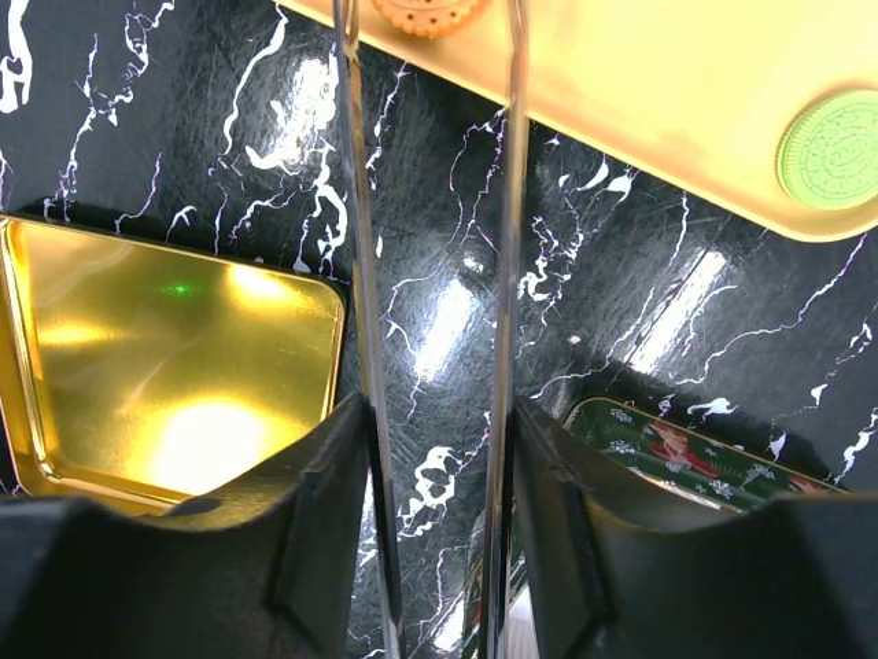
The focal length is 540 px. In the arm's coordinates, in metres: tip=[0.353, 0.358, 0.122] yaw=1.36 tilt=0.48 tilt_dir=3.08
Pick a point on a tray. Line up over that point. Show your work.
Tray: pixel (159, 367)
Going straight down, the gripper lands at: (459, 286)
Error right in the picture ≈ -0.156 m
Error up in the picture ≈ -0.046 m
Picture right, in the arm's axes = (cos(yaw), sin(yaw)) = (cos(1.36), sin(1.36)) = (0.209, 0.978)
Picture up, in the arm's axes = (-sin(yaw), cos(yaw)) = (-0.978, 0.209)
Move = error right × picture right + error up × picture up = -0.156 × (0.209, 0.978) + (-0.046) × (-0.978, 0.209) = (0.012, -0.162) m
Goal = tip + move = (0.353, 0.358) + (0.012, -0.162) = (0.365, 0.196) m
Distance to move = √(0.012² + (-0.162)²) = 0.162 m
Lined up before the move (within 0.02 m)? 0.162 ≥ 0.02, so no
